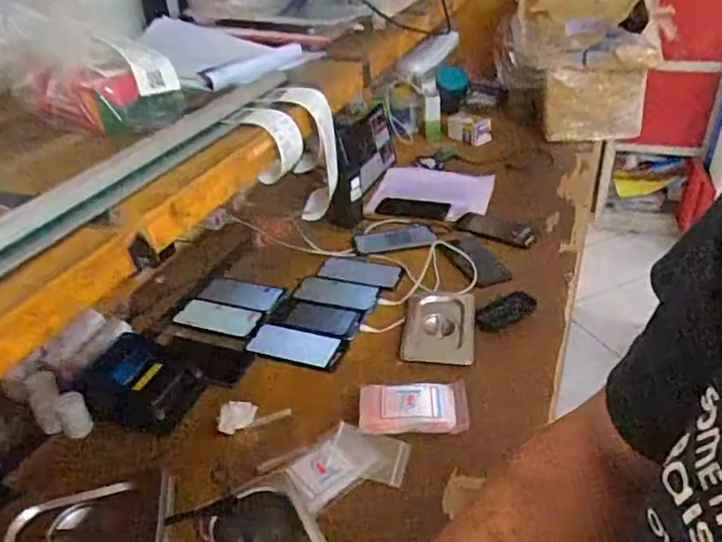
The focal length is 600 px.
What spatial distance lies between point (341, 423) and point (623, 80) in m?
1.172

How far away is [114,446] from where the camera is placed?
848mm

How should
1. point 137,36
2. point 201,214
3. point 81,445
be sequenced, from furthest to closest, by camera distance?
point 137,36 > point 81,445 > point 201,214

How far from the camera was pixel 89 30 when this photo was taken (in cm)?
73.0

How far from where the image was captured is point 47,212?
56.2 cm

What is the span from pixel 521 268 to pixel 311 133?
0.516 meters

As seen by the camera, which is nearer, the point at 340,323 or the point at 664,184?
the point at 340,323

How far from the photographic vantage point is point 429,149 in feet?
5.421

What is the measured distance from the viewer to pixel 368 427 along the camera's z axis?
0.842 metres

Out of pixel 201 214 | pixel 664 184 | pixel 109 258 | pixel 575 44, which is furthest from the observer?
pixel 664 184

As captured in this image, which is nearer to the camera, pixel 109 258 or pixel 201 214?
pixel 109 258

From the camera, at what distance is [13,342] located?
460 millimetres

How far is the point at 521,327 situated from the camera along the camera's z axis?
1020 millimetres

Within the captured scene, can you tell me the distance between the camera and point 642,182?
102.05 inches

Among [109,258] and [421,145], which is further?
[421,145]

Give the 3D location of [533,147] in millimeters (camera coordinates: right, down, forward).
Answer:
(471, -336, 1639)

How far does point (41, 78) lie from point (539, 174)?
1170 mm

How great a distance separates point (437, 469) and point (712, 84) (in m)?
2.269

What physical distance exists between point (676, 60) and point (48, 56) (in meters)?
2.031

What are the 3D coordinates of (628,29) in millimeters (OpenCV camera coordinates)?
(626, -564, 1404)

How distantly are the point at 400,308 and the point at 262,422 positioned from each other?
0.326 metres

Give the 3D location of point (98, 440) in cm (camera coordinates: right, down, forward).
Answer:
(-37.1, 24.0, 85.0)

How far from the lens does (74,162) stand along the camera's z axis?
720 millimetres
